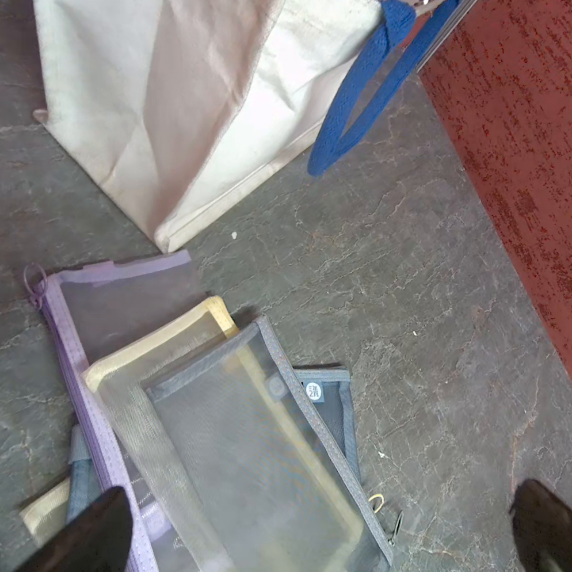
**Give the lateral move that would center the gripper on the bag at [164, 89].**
4.2 inches to the left, approximately.

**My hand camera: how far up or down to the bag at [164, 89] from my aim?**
A correction of 3.1 inches up.

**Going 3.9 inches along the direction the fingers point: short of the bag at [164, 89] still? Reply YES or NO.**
YES

